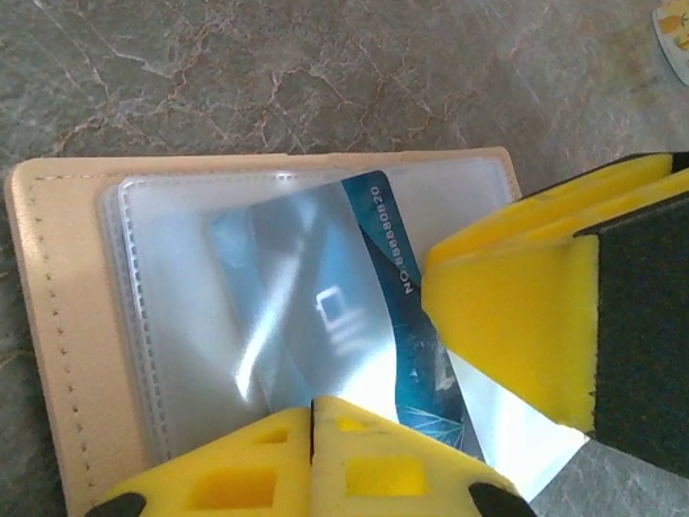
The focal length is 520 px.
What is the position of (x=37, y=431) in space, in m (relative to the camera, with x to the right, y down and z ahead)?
(-0.048, 0.027, 0.079)

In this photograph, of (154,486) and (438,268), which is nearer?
(154,486)

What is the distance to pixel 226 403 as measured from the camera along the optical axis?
9.5 centimetres

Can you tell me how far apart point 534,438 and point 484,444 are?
1.09 inches

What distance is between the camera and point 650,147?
1.103ft

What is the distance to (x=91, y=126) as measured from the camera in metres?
0.10

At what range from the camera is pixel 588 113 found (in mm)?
280

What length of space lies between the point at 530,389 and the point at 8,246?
0.310 ft

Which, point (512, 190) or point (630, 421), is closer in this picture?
point (630, 421)

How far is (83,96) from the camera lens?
3.82 inches

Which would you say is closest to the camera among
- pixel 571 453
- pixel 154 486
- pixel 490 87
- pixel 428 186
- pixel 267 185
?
pixel 154 486

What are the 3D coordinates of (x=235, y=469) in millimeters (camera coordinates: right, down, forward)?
(-15, 29, 72)

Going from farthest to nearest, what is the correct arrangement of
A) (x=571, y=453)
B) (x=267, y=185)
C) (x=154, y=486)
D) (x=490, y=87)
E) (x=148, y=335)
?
(x=490, y=87) > (x=571, y=453) > (x=267, y=185) > (x=148, y=335) > (x=154, y=486)

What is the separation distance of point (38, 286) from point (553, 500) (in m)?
0.16

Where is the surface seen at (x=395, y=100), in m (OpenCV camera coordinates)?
(0.016, -0.051, 0.166)

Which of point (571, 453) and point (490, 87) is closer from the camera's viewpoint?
point (571, 453)

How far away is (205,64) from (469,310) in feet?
0.27

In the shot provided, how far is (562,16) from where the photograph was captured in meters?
0.30

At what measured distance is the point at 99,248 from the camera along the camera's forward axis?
0.09 meters

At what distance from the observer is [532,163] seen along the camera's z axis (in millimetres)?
218

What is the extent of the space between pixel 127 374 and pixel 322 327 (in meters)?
0.04

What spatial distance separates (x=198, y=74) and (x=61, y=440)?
82mm

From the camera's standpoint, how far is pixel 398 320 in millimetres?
122
